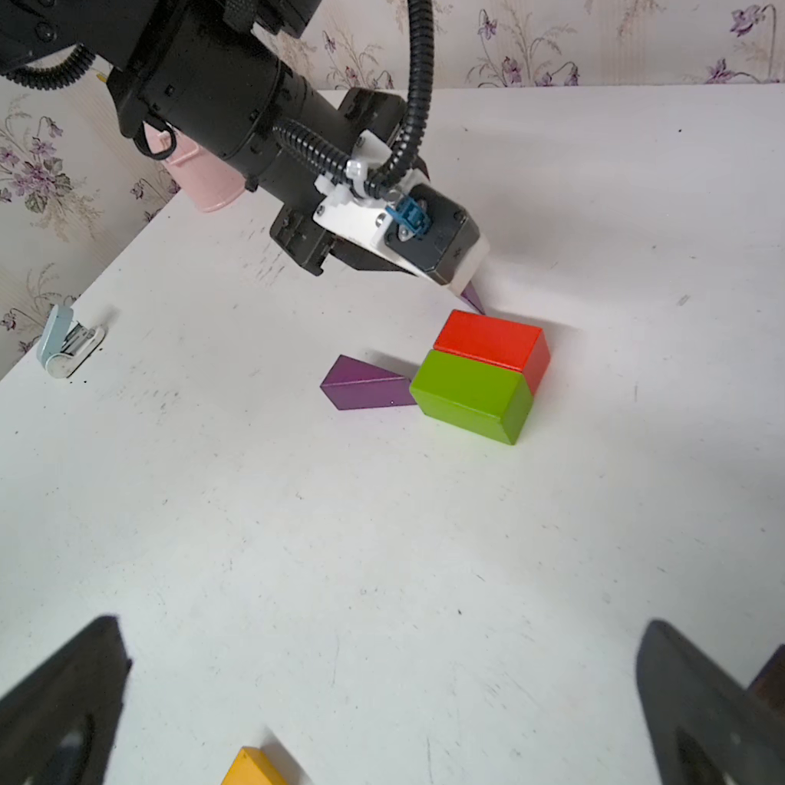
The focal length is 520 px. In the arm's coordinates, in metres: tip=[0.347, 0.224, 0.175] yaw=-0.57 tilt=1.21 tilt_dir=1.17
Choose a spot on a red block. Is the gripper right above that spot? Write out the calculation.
Red block: pixel (493, 341)
Spot straight below the gripper: (539, 751)
Error right in the picture: about 0.017 m, after correcting for the viewing angle (in raw pixels, the point is left of the landing spot)
Error up in the picture: about 0.178 m
Picture right, in the arm's axes = (cos(yaw), sin(yaw)) = (cos(-0.57), sin(-0.57)) = (0.842, -0.540)
Picture up, in the arm's axes = (-sin(yaw), cos(yaw)) = (0.540, 0.842)
Move = error right * picture right + error up * picture up = 0.017 * (0.842, -0.540) + 0.178 * (0.540, 0.842) = (0.110, 0.141) m
Target = tip + move = (0.347, 0.224) + (0.110, 0.141) = (0.457, 0.365) m
Distance to move = sqrt(0.110^2 + 0.141^2) = 0.179 m
Lined up (within 0.02 m)? 0.179 >= 0.02, so no
